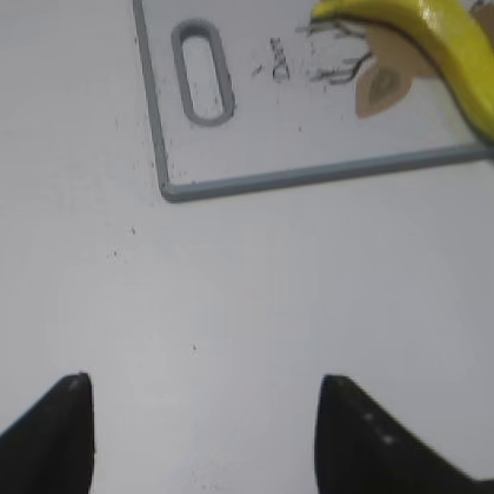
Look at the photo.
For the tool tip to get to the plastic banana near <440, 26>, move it 18.1 cm right, 8.8 cm up and 37.5 cm forward.
